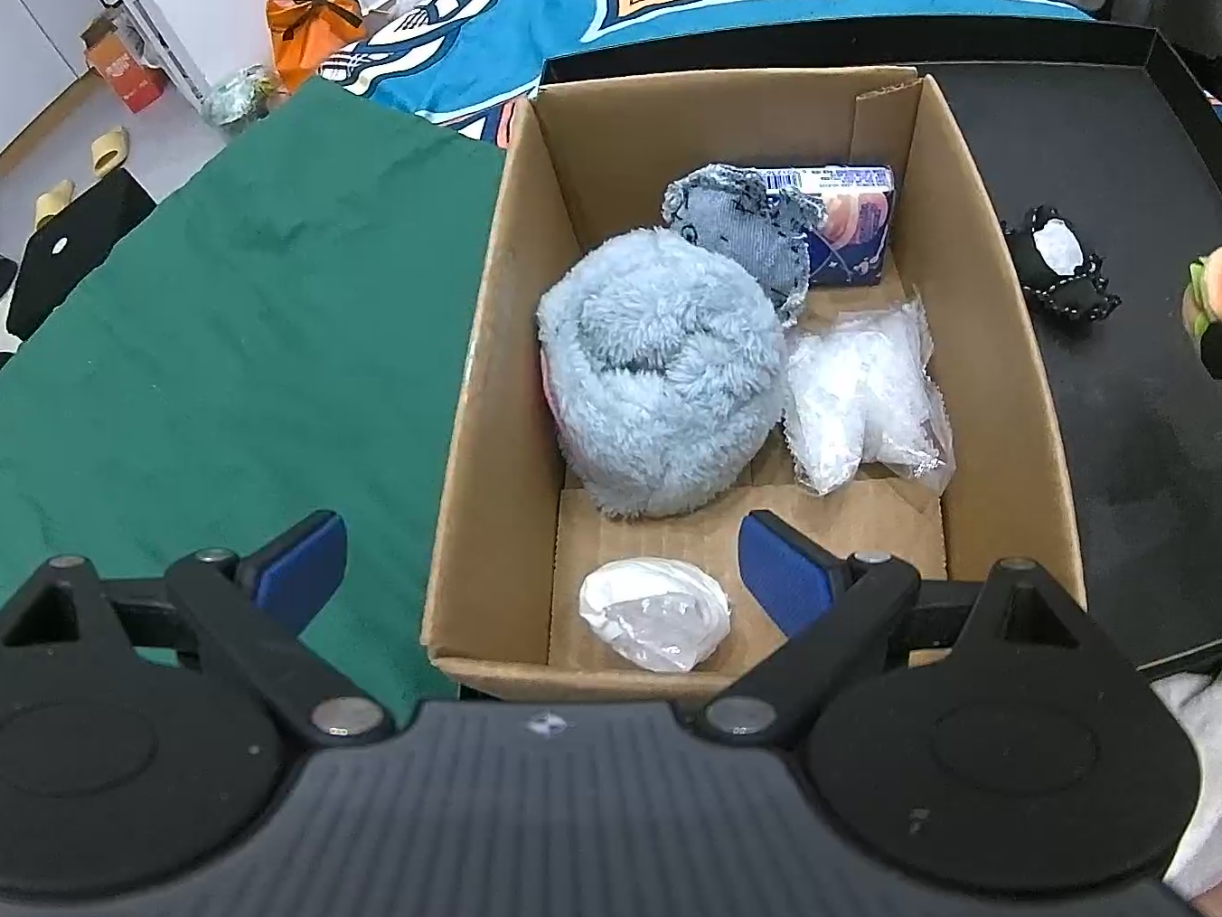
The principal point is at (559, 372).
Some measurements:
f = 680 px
Give me the signed offset of the fluffy pale blue plush from the camera along each of the axes x right, y down, z forward, in centimeters. 3.3, -0.4, 18.9
